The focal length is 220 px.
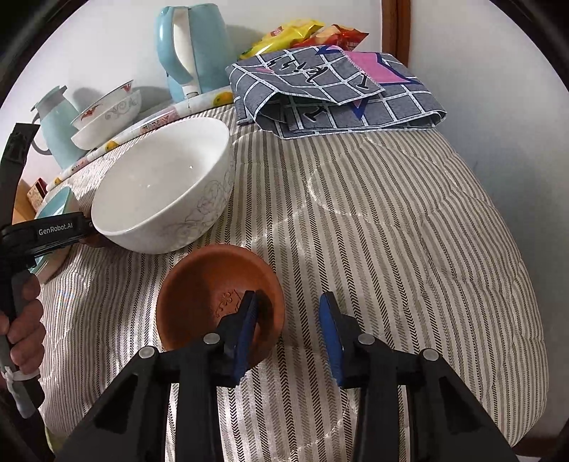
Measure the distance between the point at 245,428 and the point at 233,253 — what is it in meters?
0.104

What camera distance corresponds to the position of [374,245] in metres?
0.143

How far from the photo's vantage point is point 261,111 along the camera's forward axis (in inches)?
7.87

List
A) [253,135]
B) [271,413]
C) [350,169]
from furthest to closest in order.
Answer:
[253,135]
[350,169]
[271,413]

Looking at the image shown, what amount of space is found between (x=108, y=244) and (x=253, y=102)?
20.1cm

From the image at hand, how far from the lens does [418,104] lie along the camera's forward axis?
0.637 feet

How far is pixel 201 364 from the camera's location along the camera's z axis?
0.200 ft

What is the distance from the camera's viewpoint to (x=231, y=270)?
0.399ft

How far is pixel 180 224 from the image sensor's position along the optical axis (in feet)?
0.371

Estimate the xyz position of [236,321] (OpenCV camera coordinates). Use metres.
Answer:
(-0.022, 0.034, 0.087)

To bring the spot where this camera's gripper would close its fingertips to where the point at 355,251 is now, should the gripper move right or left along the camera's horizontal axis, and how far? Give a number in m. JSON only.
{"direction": "right", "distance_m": 0.043}

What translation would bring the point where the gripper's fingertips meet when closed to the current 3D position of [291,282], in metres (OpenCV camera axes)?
(0.000, -0.011, 0.006)

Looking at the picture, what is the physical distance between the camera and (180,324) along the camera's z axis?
4.21 inches

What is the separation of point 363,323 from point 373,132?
0.676 feet

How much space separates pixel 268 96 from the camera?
16.9 centimetres

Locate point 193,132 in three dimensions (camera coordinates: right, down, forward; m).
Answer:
(-0.082, -0.095, 0.160)

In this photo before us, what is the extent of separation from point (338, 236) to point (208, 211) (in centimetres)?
8.8

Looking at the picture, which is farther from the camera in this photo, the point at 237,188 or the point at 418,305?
the point at 237,188

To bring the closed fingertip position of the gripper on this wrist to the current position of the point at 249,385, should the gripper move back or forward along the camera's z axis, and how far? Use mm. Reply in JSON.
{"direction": "back", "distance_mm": 25}

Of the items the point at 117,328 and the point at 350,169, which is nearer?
the point at 117,328

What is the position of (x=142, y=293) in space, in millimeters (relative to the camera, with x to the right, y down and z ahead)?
(-115, 41, 141)

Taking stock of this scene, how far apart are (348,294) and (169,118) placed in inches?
14.60

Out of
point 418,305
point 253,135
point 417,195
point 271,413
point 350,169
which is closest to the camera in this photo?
point 271,413

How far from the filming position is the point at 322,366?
0.108m

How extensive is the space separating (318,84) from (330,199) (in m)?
0.175

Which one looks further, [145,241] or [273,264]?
[273,264]

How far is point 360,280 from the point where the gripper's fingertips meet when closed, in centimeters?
4.6
